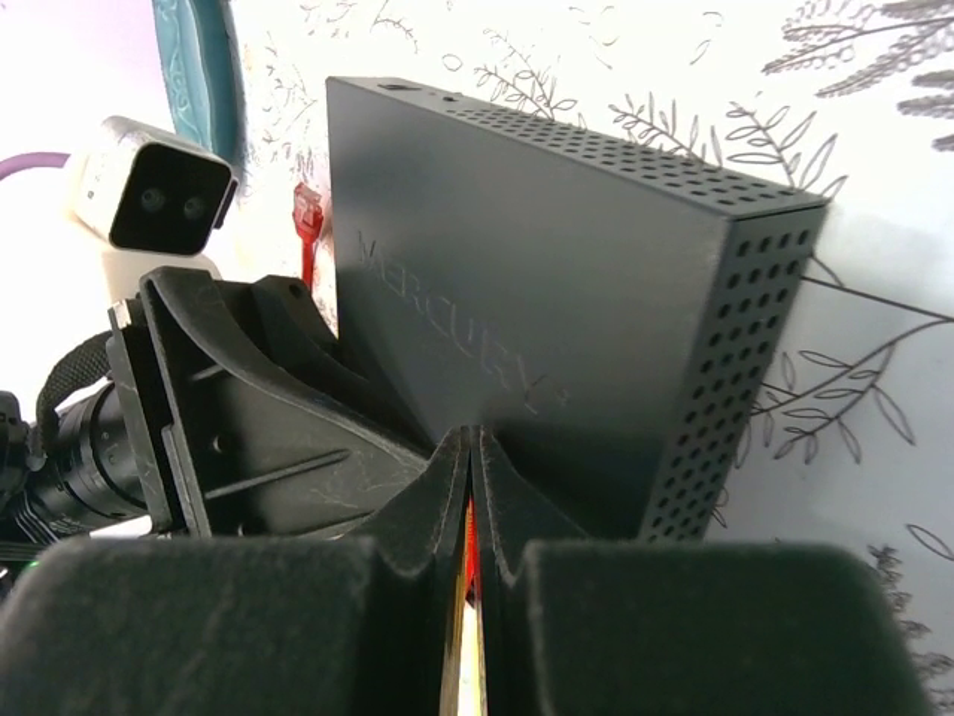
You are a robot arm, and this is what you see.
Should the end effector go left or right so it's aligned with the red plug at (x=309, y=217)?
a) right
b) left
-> b
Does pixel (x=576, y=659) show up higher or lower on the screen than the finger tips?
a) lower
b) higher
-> a
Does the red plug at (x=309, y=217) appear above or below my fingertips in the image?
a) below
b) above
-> b
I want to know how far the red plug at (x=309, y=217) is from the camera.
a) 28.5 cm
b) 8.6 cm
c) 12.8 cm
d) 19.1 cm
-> a
